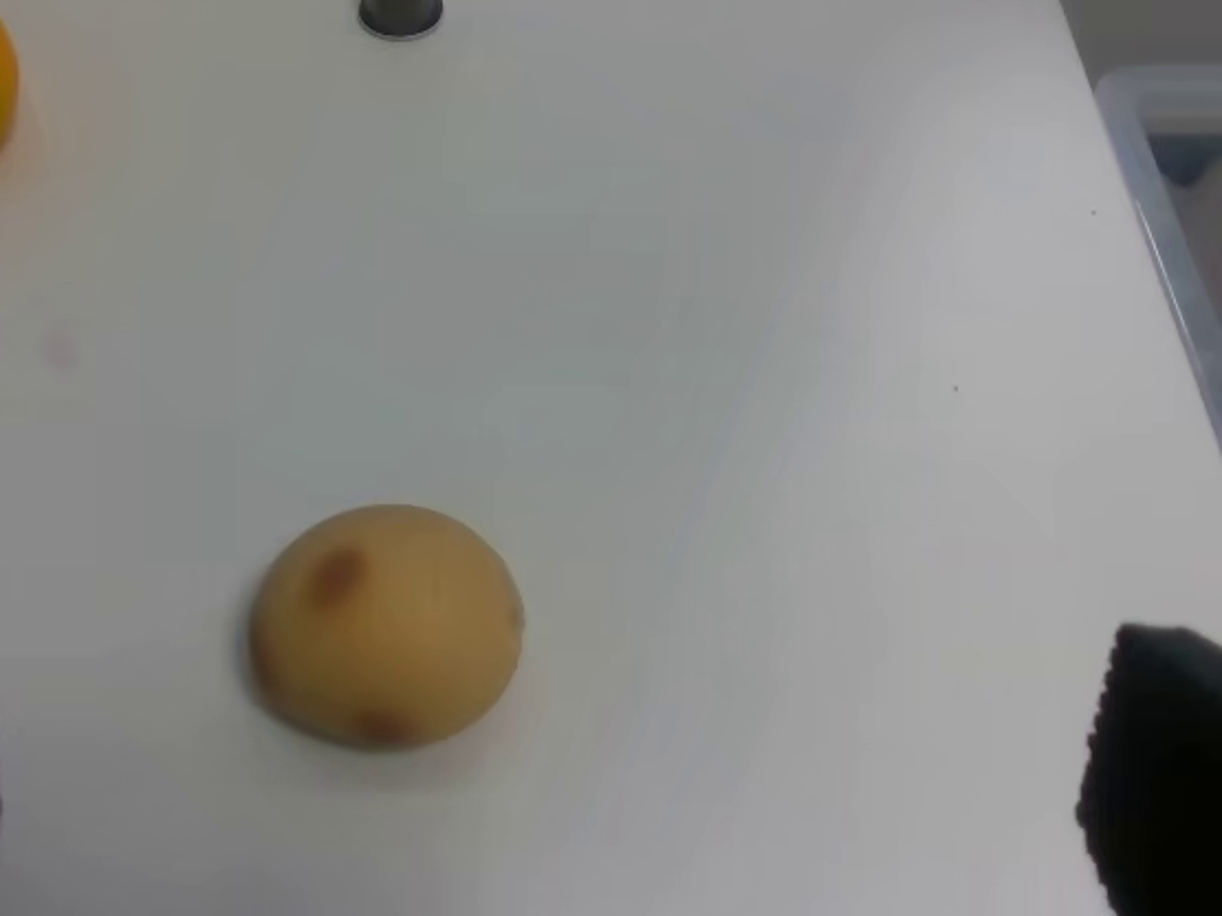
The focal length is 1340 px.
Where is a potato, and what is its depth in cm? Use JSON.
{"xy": [388, 622], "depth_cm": 34.8}
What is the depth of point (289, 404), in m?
0.446
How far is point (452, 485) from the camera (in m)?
0.429
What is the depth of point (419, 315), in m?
0.470
